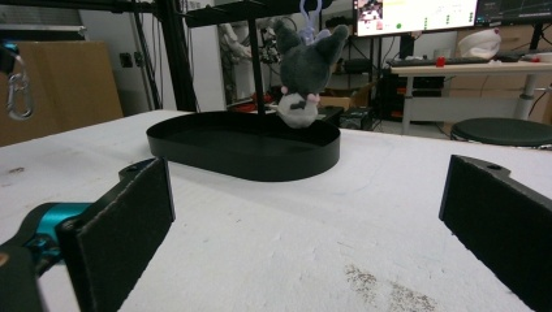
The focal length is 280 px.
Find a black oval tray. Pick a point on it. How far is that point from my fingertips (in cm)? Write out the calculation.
Where the fingertips would meet: at (298, 177), depth ≈ 11.2 cm
Black oval tray: at (238, 144), depth ≈ 41.7 cm
Forward = object depth - fingertip depth = 41.7 - 11.2 = 30.5 cm
Right of the fingertips ≈ -6.3 cm
Down from the fingertips ≈ -2.5 cm
Straight-line distance = √(forward² + right² + down²) = √(30.5² + (-6.3)² + (-2.5)²) = 31.2 cm
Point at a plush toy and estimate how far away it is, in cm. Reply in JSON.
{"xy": [307, 59], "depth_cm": 33.3}
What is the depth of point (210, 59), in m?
2.495
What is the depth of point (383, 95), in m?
2.673
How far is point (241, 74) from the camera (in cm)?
304.3
